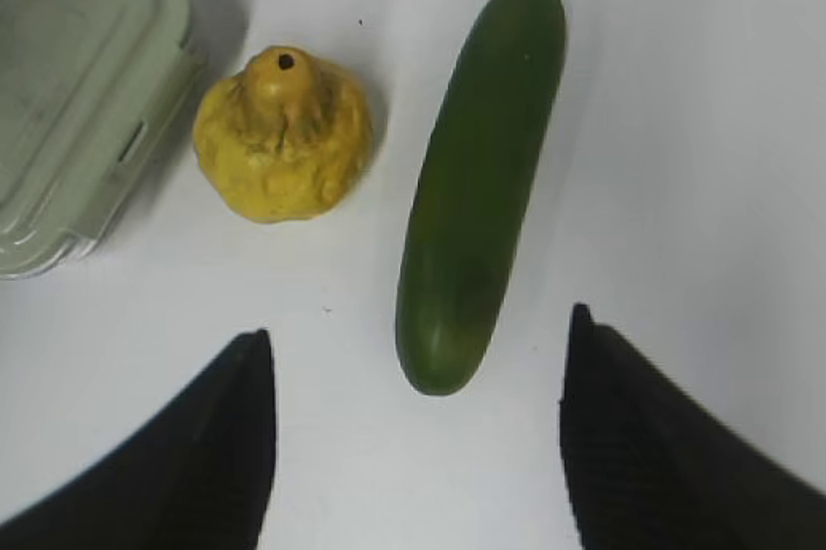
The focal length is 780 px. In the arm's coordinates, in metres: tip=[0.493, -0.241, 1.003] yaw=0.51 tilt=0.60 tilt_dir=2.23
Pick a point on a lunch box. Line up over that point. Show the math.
Lunch box: at (42, 83)
Spot straight below the gripper: (456, 359)
Error right in the image ≈ -0.159 m
Error up in the image ≈ 0.106 m
Image right, in the arm's axes = (cos(yaw), sin(yaw)) = (cos(0.51), sin(0.51)) = (0.873, 0.488)
Image up, in the arm's axes = (-sin(yaw), cos(yaw)) = (-0.488, 0.873)
Move = error right · image right + error up · image up = -0.159 · (0.873, 0.488) + 0.106 · (-0.488, 0.873) = (-0.191, 0.015) m
Target = tip + move = (0.493, -0.241) + (-0.191, 0.015) = (0.302, -0.226) m
Length of the move = √((-0.191)² + 0.015²) = 0.192 m
Already lined up (within 0.02 m)? 0.192 ≥ 0.02, so no
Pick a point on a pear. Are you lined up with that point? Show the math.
Pear: at (283, 136)
Spot straight below the gripper: (456, 359)
Error right in the image ≈ -0.062 m
Error up in the image ≈ 0.082 m
Image right, in the arm's axes = (cos(yaw), sin(yaw)) = (cos(0.51), sin(0.51)) = (0.873, 0.488)
Image up, in the arm's axes = (-sin(yaw), cos(yaw)) = (-0.488, 0.873)
Move = error right · image right + error up · image up = -0.062 · (0.873, 0.488) + 0.082 · (-0.488, 0.873) = (-0.094, 0.041) m
Target = tip + move = (0.493, -0.241) + (-0.094, 0.041) = (0.399, -0.200) m
Length of the move = √((-0.094)² + 0.041²) = 0.103 m
Lined up (within 0.02 m)? 0.103 ≥ 0.02, so no
